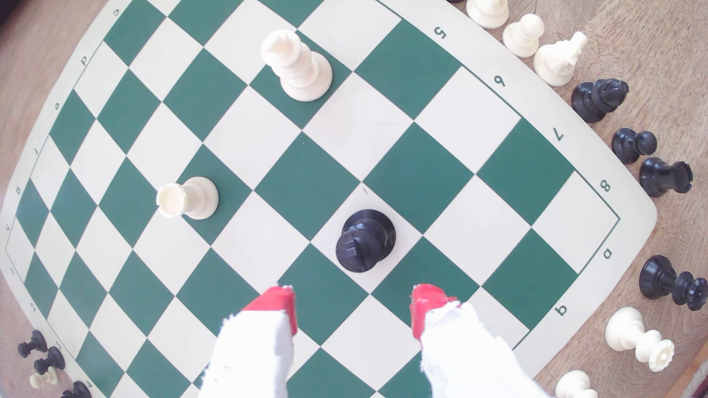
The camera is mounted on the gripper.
**Distance from camera to the spot at pixel (466, 112): does it exceed 0.46 m?**
No

**What's the depth of the spot at pixel (573, 92) in this frame in metres?**
Around 0.198 m.

**0.13 m — is the spot at pixel (461, 220) closer than that to the camera?**
No

**camera to the spot at pixel (551, 282) distance pls
I need it in metres.**
I'd estimate 0.206 m.

**Distance of the spot at pixel (490, 222) from the lens in metres?**
Estimated at 0.206 m.

